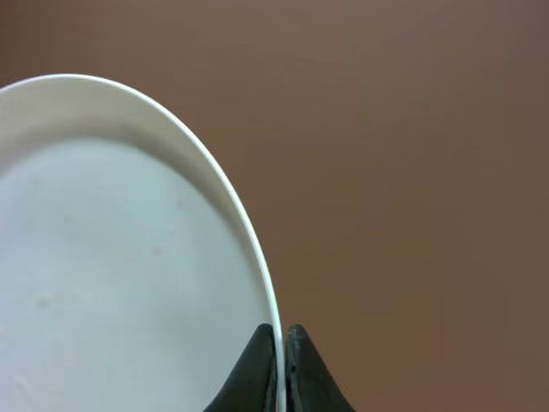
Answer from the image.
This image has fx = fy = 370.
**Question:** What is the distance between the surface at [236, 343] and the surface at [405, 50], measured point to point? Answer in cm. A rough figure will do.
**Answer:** 35 cm

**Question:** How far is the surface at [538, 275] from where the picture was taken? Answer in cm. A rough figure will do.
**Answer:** 36 cm

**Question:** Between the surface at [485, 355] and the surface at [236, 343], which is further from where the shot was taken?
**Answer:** The surface at [485, 355]

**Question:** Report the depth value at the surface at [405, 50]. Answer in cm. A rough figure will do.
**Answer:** 37 cm

